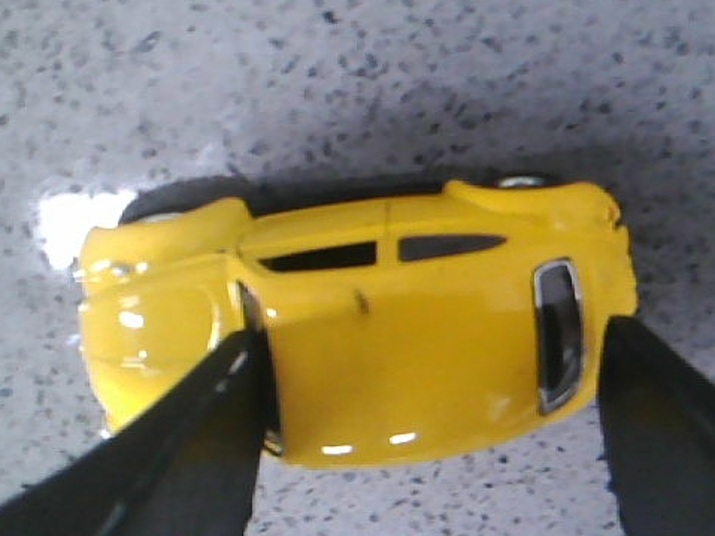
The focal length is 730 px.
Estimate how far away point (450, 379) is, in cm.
11.1
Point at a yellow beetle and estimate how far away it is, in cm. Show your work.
Location: (432, 321)
Edge pixels: (82, 347), (634, 306)
Span in pixels = √((634 - 82)² + (347 - 306)²) = 554 px
Physical span ≈ 9.1 cm
Distance from the camera = focal length × physical span / span in pixels = 730 × 9.1 / 554 = 12.0 cm
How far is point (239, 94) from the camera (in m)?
0.143
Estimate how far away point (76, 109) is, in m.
0.142
